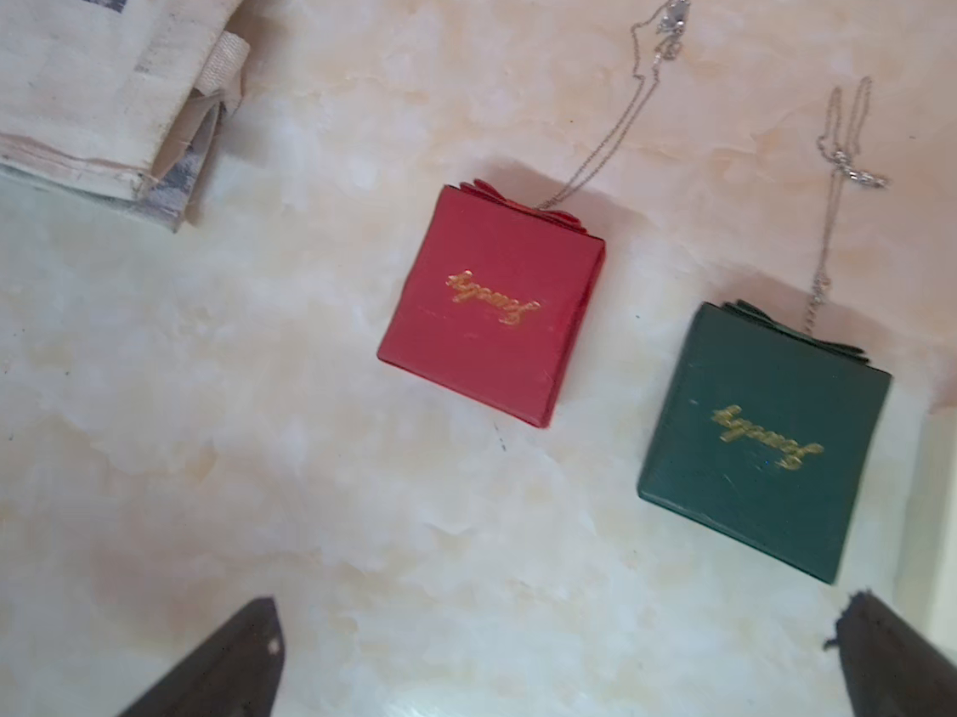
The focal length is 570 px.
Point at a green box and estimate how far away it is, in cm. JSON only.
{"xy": [765, 435], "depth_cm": 24.4}
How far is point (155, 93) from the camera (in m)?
0.285
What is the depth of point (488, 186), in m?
0.313
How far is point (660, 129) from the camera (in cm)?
31.2
